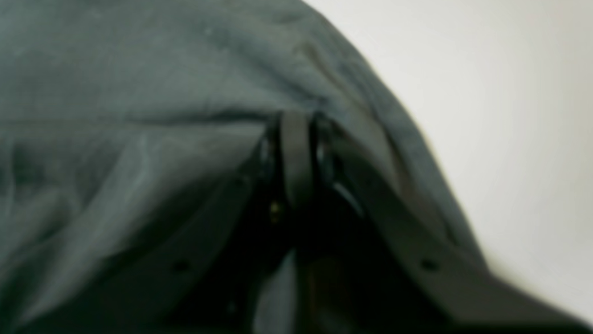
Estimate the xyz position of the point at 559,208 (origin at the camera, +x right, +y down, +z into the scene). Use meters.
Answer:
(0.089, 0.014, 0.102)

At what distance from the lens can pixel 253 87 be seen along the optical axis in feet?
0.42

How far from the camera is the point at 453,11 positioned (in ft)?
0.38

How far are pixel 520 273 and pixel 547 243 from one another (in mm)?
13

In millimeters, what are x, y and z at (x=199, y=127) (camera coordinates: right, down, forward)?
(-40, -16, 129)

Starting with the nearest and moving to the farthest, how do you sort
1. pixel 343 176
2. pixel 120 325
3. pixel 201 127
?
pixel 120 325, pixel 343 176, pixel 201 127

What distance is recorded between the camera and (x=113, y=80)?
13.8 centimetres

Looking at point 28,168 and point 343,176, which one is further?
point 28,168

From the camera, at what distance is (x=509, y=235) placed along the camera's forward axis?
0.344 ft

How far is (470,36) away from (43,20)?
0.596 feet

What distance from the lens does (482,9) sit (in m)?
0.11

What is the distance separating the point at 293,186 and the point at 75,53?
0.12 meters

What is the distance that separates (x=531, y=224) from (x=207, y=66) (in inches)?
5.33

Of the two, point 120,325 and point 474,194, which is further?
point 474,194

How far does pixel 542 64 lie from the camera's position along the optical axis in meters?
0.10

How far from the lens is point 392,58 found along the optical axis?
0.12m

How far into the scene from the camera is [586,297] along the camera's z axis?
0.10 metres

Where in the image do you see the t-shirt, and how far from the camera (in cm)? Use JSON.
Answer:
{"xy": [85, 68], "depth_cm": 13.9}
